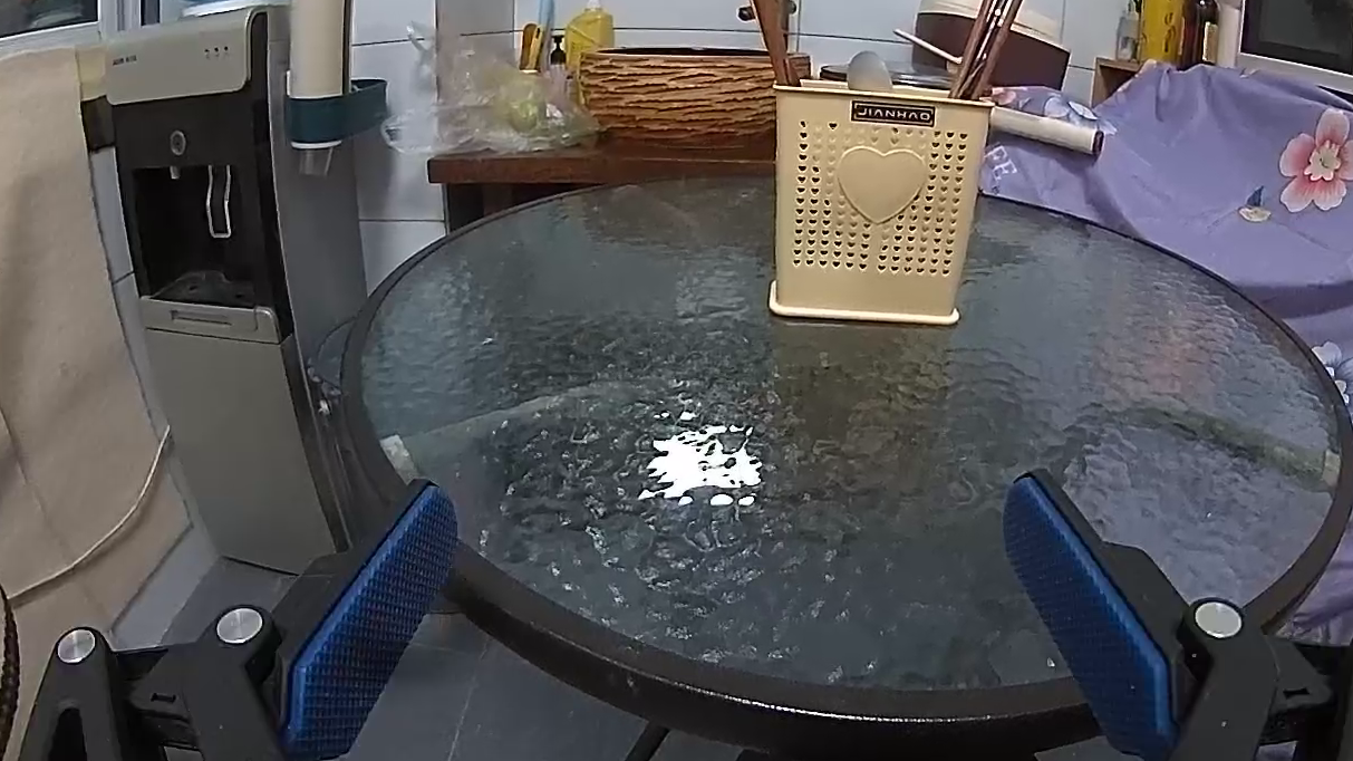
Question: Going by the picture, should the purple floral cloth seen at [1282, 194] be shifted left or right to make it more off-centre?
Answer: Right.

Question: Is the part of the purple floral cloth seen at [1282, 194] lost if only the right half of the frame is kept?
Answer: No.

